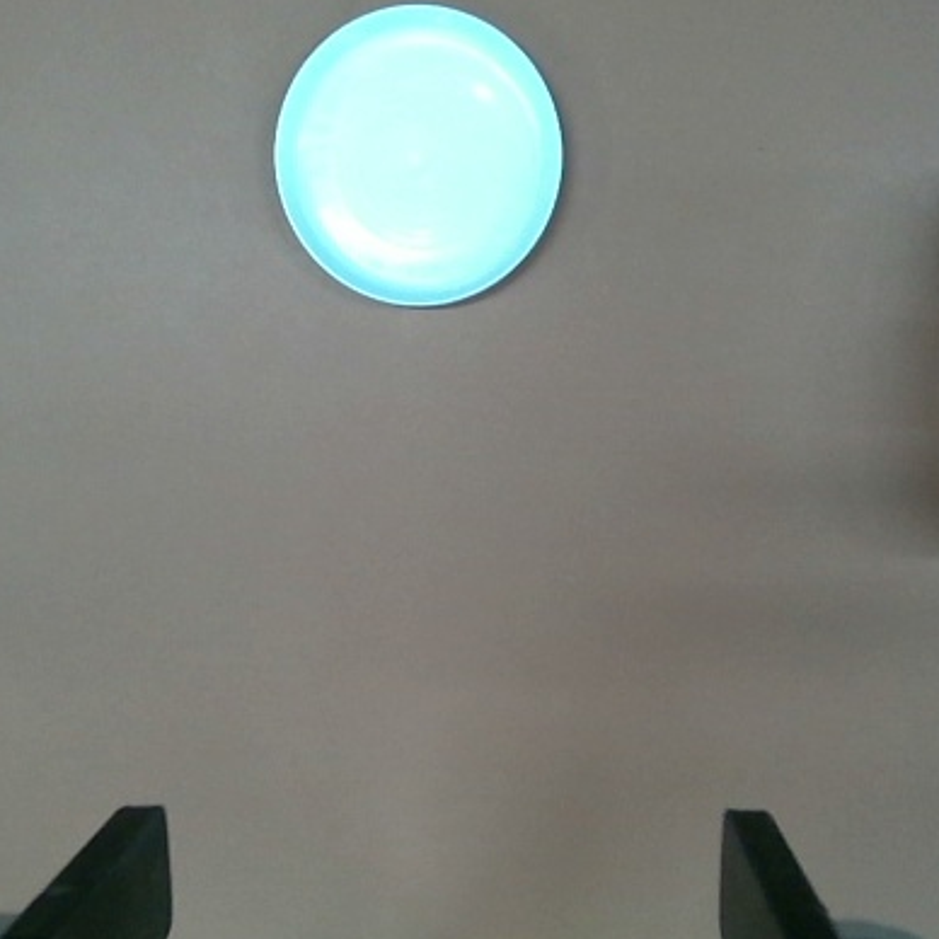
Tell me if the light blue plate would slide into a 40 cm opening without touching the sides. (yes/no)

yes

